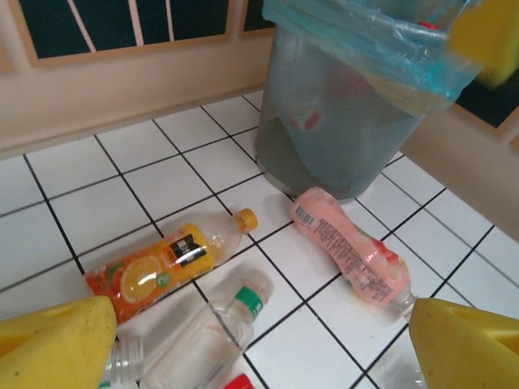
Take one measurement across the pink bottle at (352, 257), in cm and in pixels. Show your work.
True size: about 5.8 cm
Edges: (340, 271), (371, 237)
Size in pixels = sqrt((371 - 340)^2 + (271 - 237)^2) = 46 px
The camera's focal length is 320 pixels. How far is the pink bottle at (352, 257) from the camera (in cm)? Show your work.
Distance = focal length * true size / size in pixels = 320 * 5.8 / 46 = 40.3 cm
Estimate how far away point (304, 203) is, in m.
0.428
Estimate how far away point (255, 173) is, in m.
0.526
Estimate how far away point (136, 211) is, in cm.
43.6
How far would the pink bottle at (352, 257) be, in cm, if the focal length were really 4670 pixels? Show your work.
Distance = focal length * true size / size in pixels = 4670 * 5.8 / 46 = 588.8 cm
